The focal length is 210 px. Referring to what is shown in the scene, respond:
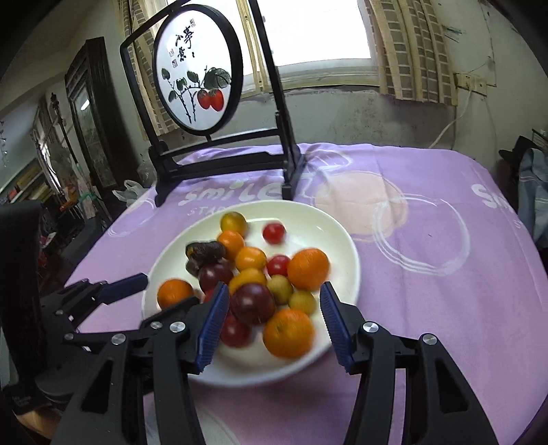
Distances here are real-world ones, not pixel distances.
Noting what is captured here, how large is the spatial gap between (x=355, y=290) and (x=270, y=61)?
348 millimetres

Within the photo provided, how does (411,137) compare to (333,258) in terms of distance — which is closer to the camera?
(333,258)

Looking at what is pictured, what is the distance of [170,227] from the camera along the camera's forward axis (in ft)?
1.215

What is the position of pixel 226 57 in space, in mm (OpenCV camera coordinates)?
(-75, -273, 238)

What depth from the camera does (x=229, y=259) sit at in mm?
254

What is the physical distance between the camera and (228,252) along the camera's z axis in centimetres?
25.4

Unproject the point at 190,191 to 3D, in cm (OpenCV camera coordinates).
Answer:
(-20.2, -9.9, 47.2)

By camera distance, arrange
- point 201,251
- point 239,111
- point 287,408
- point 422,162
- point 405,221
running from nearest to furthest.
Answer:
point 287,408, point 201,251, point 405,221, point 422,162, point 239,111

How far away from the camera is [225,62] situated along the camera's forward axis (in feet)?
0.805

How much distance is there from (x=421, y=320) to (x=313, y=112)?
945 millimetres

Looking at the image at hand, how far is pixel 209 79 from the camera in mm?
287

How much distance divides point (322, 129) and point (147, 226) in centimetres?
85.3

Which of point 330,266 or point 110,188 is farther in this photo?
point 110,188

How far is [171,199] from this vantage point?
18.84 inches

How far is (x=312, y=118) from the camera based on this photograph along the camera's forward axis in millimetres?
872

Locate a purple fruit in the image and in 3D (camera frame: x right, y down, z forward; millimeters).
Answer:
[252,302], at (-18, 55, 159)

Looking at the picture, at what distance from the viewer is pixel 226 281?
0.215 meters

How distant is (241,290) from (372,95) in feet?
3.120
